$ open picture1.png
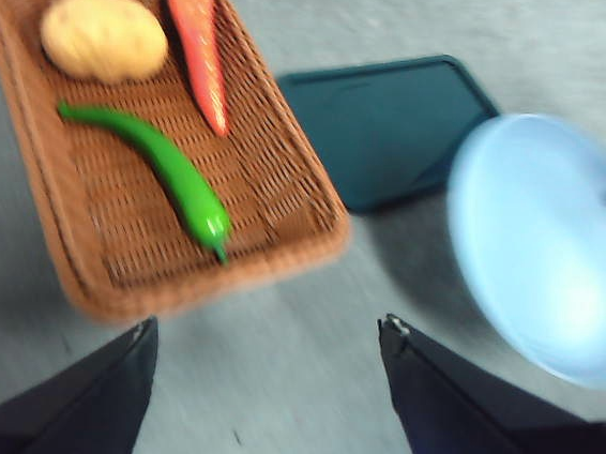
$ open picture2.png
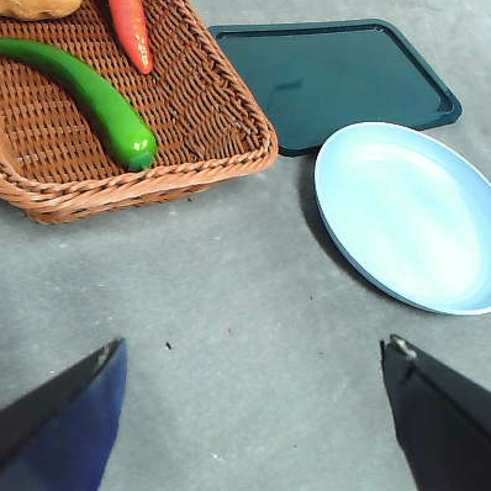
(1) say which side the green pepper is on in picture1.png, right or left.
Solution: left
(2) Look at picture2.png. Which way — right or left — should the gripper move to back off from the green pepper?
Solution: right
